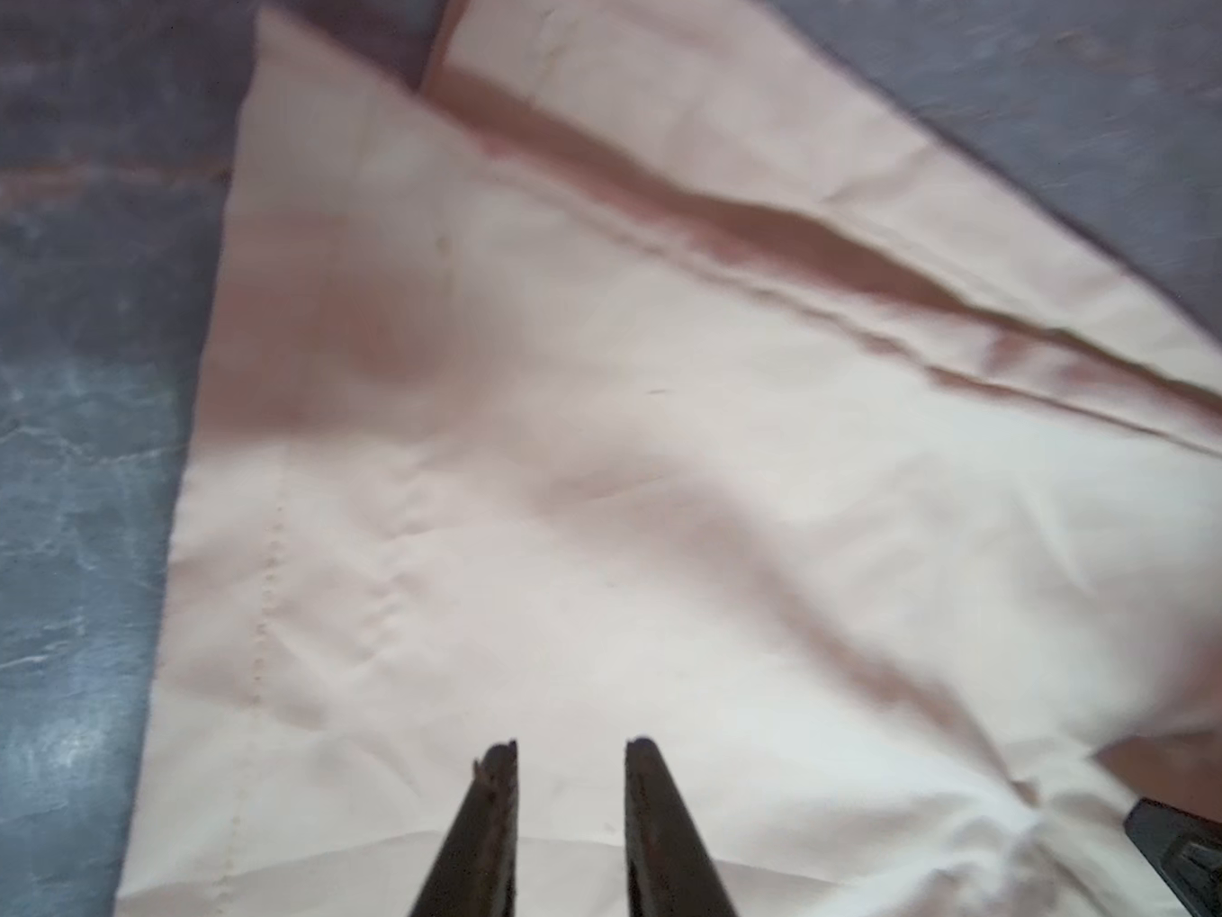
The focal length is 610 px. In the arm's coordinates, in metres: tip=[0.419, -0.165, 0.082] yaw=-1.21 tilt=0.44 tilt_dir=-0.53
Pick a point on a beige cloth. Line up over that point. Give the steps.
Beige cloth: at (649, 472)
Spot straight below the gripper: (476, 589)
Offset right in the image ≈ 0.047 m
Offset up in the image ≈ 0.026 m
Image right, in the arm's axes = (cos(yaw), sin(yaw)) = (cos(-1.21), sin(-1.21)) = (0.353, -0.936)
Image up, in the arm's axes = (-sin(yaw), cos(yaw)) = (0.936, 0.353)
Move = offset right * image right + offset up * image up = 0.047 * (0.353, -0.936) + 0.026 * (0.936, 0.353) = (0.041, -0.035) m
New position = tip + move = (0.419, -0.165) + (0.041, -0.035) = (0.460, -0.200) m
Length of the move = sqrt(0.041^2 + (-0.035)^2) = 0.054 m
Lined up before the move (within 0.02 m)? 0.054 >= 0.02, so no
